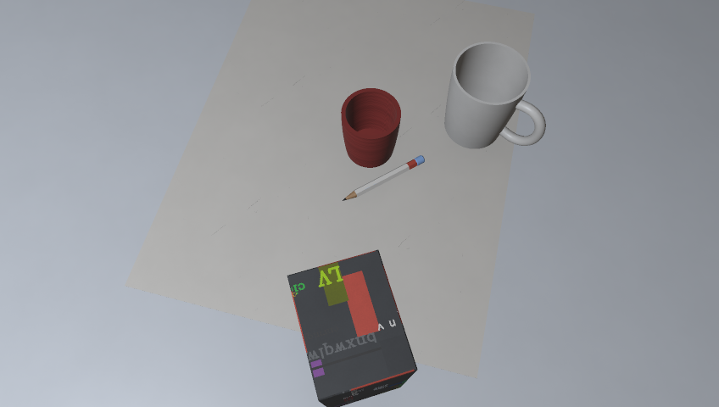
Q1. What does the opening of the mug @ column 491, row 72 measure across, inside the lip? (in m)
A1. 0.066 m

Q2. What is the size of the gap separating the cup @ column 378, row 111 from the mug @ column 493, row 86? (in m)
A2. 0.051 m

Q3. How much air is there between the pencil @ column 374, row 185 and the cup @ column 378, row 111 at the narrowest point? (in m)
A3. 0.012 m

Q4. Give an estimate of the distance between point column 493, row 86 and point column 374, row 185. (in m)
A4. 0.162 m

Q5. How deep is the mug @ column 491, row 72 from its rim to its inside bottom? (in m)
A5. 0.086 m

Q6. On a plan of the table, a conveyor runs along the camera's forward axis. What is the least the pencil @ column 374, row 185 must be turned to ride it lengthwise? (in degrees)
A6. 60 degrees

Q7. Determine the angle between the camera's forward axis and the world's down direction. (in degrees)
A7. 23 degrees

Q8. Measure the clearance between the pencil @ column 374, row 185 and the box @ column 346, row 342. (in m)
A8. 0.103 m

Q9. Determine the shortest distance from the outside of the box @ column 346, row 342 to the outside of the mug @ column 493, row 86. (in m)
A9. 0.184 m

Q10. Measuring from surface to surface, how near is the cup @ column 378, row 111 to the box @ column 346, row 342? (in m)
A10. 0.135 m

